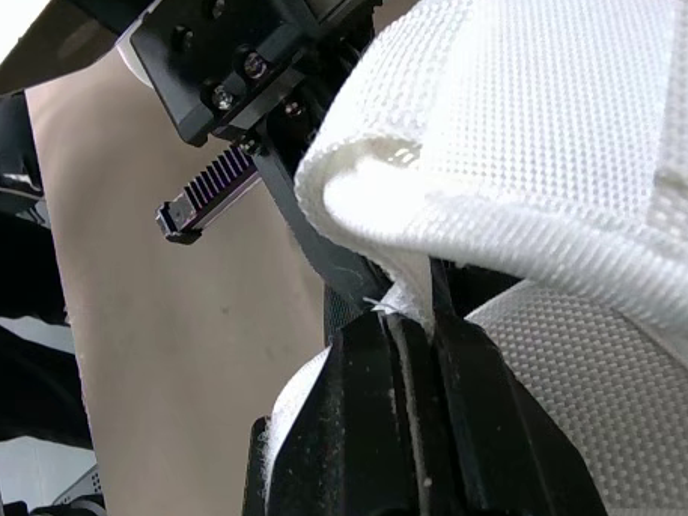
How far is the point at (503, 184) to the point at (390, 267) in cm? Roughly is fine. 2 cm
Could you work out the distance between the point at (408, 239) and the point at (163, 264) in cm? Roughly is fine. 19 cm
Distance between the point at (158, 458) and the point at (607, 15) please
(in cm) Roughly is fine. 21 cm
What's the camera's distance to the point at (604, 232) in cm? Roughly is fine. 6 cm
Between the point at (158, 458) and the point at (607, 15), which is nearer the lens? The point at (607, 15)
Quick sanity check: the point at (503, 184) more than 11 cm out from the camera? No
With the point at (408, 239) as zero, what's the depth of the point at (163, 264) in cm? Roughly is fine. 18 cm
